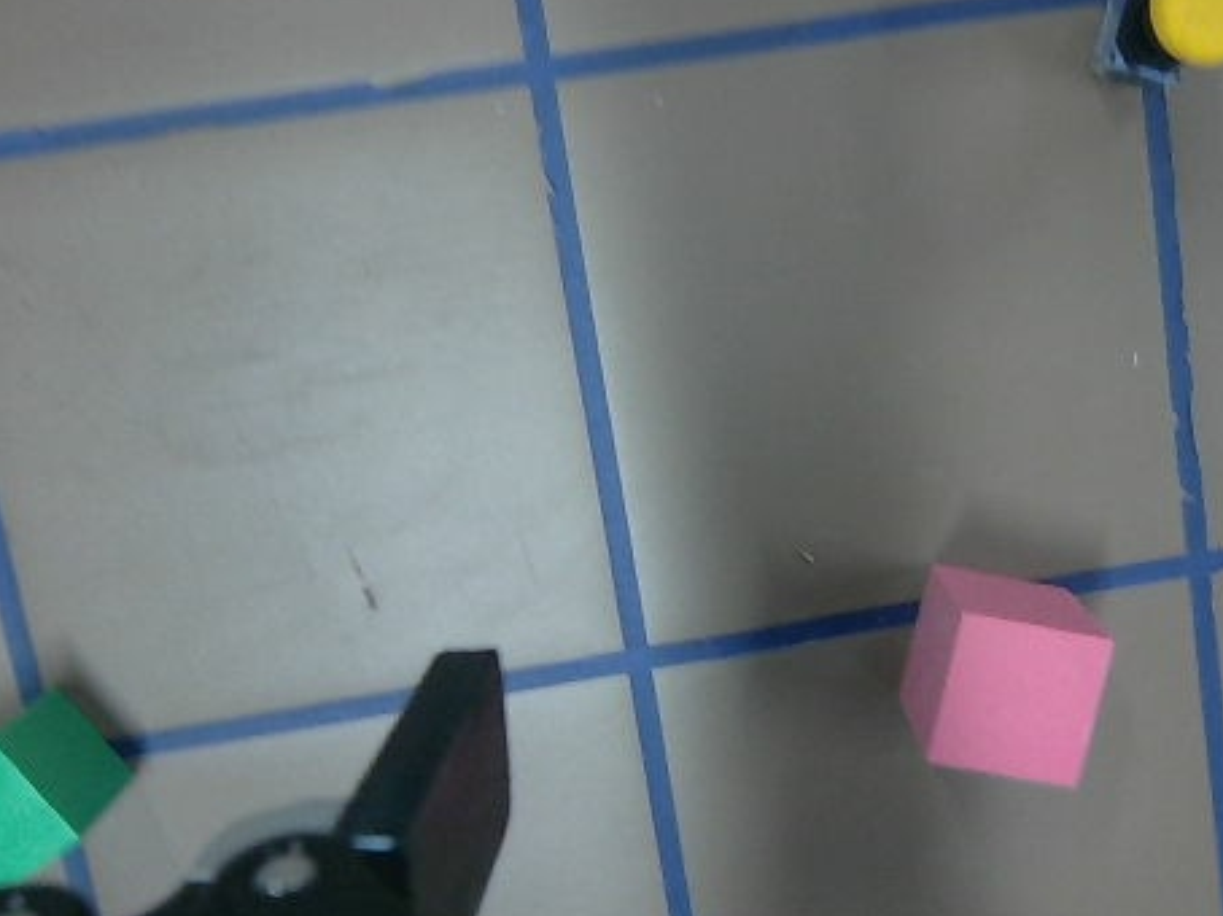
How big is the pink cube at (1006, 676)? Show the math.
True span ≈ 7.9 cm
Opposite edges: (908, 658), (1101, 695)
Span in the image = √((1101 - 908)² + (695 - 658)²) = 197 px
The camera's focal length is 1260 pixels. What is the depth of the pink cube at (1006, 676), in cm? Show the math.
Depth = focal length × true span / span in the image = 1260 × 7.9 / 197 = 50.5 cm
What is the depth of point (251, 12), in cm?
46.2
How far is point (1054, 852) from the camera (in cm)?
53.8
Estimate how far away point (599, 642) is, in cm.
50.8
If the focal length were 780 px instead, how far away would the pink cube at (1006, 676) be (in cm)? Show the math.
Depth = focal length × true span / span in the image = 780 × 7.9 / 197 = 31.3 cm
